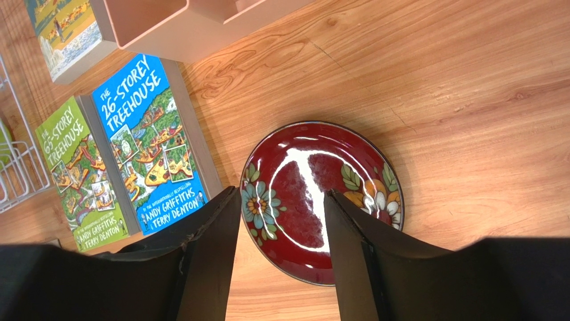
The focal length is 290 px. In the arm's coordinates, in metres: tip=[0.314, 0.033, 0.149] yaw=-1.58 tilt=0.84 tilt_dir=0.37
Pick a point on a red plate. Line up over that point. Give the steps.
Red plate: pixel (313, 157)
Going straight down, the gripper lands at: (335, 163)
Error right in the image ~ -0.020 m
Error up in the image ~ 0.005 m
Image right, in the arm's axes = (cos(yaw), sin(yaw)) = (cos(-1.58), sin(-1.58)) = (-0.009, -1.000)
Image up, in the arm's axes = (-sin(yaw), cos(yaw)) = (1.000, -0.009)
Move = error right * image right + error up * image up = -0.020 * (-0.009, -1.000) + 0.005 * (1.000, -0.009) = (0.005, 0.020) m
Goal = tip + move = (0.314, 0.033) + (0.005, 0.020) = (0.319, 0.053) m
Length of the move = sqrt(0.005**2 + 0.020**2) = 0.021 m
Lined up already (within 0.02 m)? 0.021 >= 0.02, so no
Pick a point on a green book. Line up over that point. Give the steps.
Green book: pixel (76, 165)
Going straight down, the gripper lands at: (335, 163)
Error right in the image ~ -0.360 m
Error up in the image ~ -0.015 m
Image right, in the arm's axes = (cos(yaw), sin(yaw)) = (cos(-1.58), sin(-1.58)) = (-0.009, -1.000)
Image up, in the arm's axes = (-sin(yaw), cos(yaw)) = (1.000, -0.009)
Move = error right * image right + error up * image up = -0.360 * (-0.009, -1.000) + (-0.015) * (1.000, -0.009) = (-0.012, 0.360) m
Goal = tip + move = (0.314, 0.033) + (-0.012, 0.360) = (0.302, 0.393) m
Length of the move = sqrt((-0.012)**2 + 0.360**2) = 0.360 m
Lined up already (within 0.02 m)? 0.360 >= 0.02, so no
